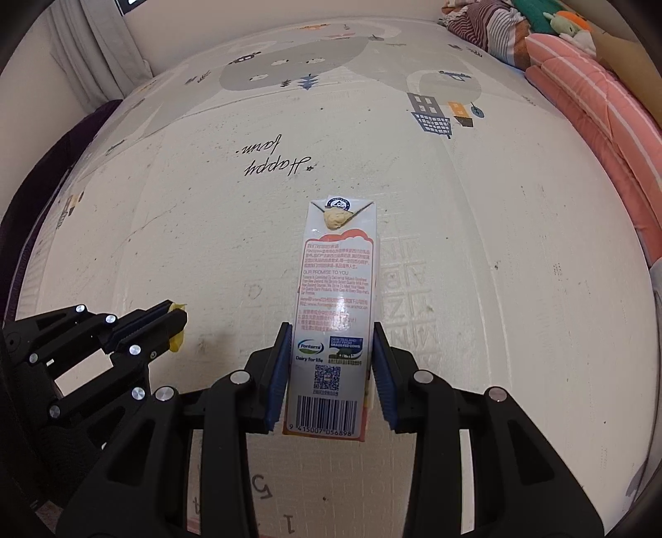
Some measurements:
The estimated distance from the surface at (455, 336) to the surface at (212, 105) is 513mm.
The camera is separated from the surface at (322, 101) by 313mm.
From where the picture was taken, the surface at (455, 336) is about 181mm away.
Of the surface at (212, 105) and the surface at (398, 145), the one farther from the camera is the surface at (212, 105).
The range offset of the surface at (513, 91) beyond the surface at (524, 336) is 162mm.
The direct distance between the surface at (398, 145) and the surface at (332, 337) works out to 245mm.
From the surface at (322, 101) to the surface at (524, 336) it is 378mm.
In this image, the depth of the surface at (332, 337) is roughly 105mm.
